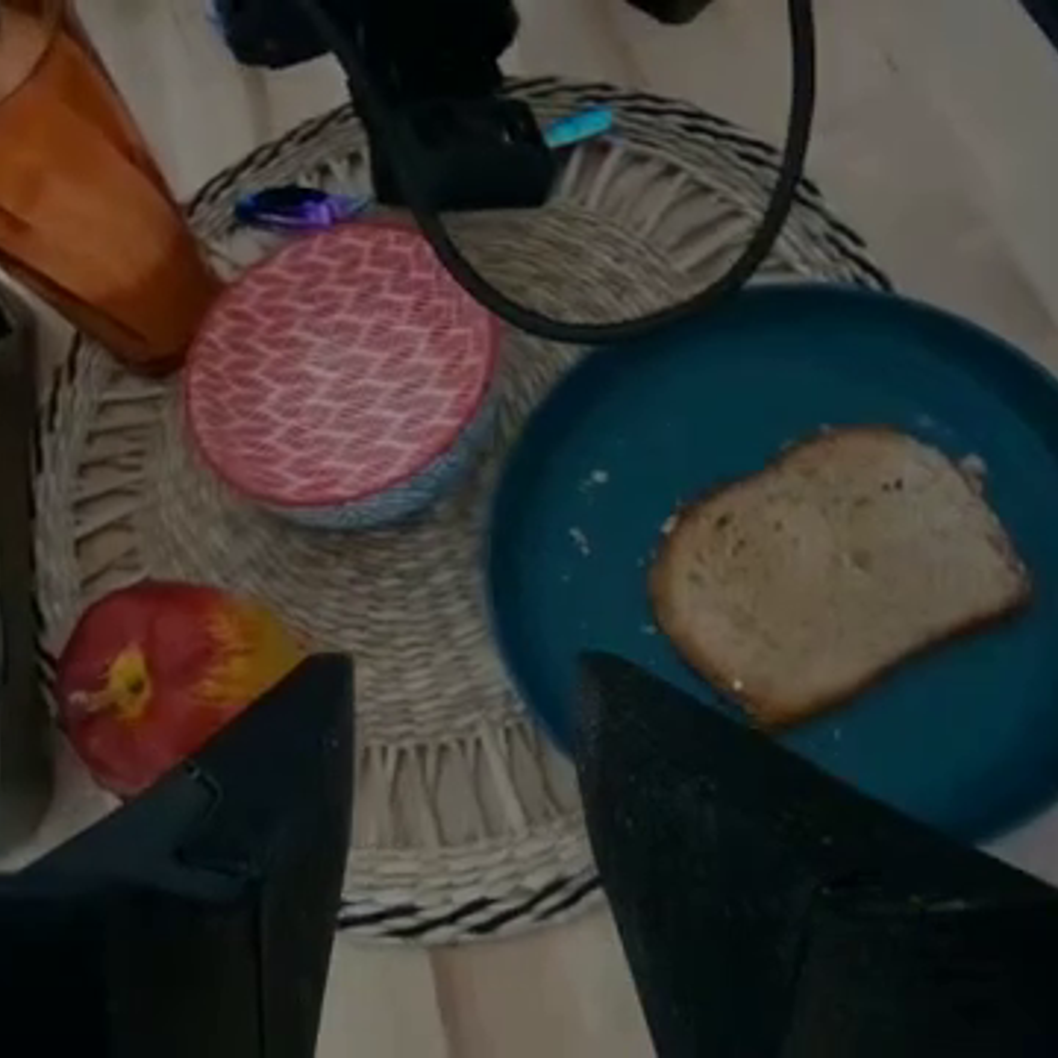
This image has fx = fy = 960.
Can the hand, opened 6 cm, get around the bowl at (345, 348)? Nope
Estimate the real-world distance between the plate at (971, 736) and the toast at (836, 562). Reply in plain English. About 6.6 cm apart.
I'd like to know the width of the toast at (836, 562). Reply in plain English. The toast at (836, 562): about 11.1 cm.
What distance separates the plate at (971, 736) from the camera? Reply in plain English. Maybe 28.8 cm.
What depth would a depth sensor at the camera report for the bowl at (345, 348)? Reply in plain English. Estimated at 34.9 cm.
